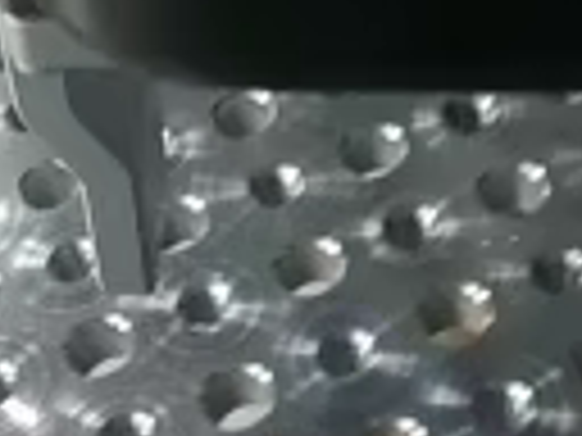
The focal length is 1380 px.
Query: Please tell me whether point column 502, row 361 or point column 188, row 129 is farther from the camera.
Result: Looks like point column 188, row 129.
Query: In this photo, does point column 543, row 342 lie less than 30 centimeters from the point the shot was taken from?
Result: yes
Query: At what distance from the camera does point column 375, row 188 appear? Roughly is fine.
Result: It's roughly 18 centimeters from the lens.
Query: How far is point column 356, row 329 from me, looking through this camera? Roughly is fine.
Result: Around 17 centimeters.
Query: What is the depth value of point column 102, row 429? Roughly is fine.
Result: About 17 centimeters from the camera.
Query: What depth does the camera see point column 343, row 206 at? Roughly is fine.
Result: Estimated at 18 centimeters.
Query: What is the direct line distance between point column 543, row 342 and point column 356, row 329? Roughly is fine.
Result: Best guess: 2 centimeters.
